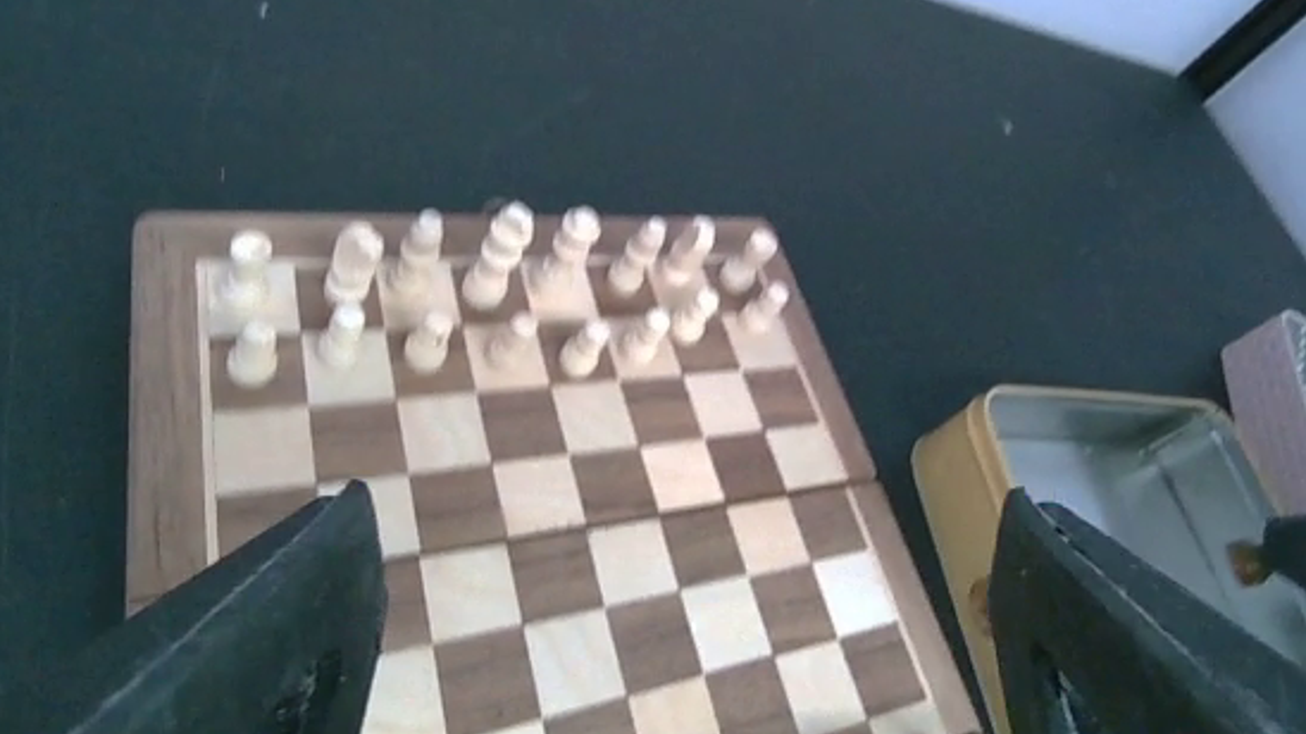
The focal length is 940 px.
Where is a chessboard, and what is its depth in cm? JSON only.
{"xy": [651, 580], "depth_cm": 34.3}
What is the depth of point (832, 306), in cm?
50.7
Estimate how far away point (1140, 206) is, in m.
0.722
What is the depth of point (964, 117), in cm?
68.8
